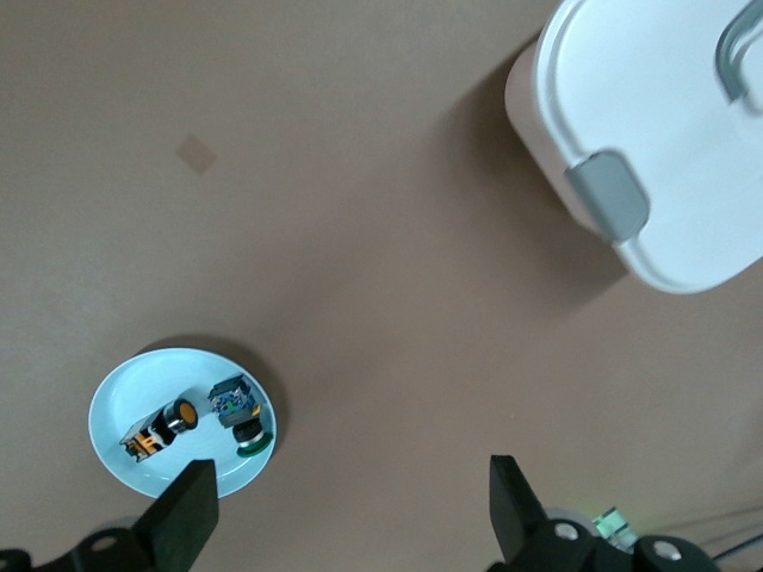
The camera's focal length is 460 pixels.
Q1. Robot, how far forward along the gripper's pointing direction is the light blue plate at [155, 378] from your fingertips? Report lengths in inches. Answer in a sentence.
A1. Moving straight along its axis, the tool tip reaches the level of the light blue plate after 12.0 inches.

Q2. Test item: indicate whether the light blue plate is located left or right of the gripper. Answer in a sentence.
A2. Relative to the end effector, the light blue plate falls on the left.

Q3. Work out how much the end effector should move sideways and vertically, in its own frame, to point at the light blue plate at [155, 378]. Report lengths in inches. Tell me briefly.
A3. It's 8.9 inches left and 2.1 inches down.

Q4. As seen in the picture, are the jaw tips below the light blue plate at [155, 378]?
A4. Yes.

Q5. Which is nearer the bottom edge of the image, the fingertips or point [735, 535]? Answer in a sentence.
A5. Point [735, 535] is closer to the bottom edge than the fingertips.

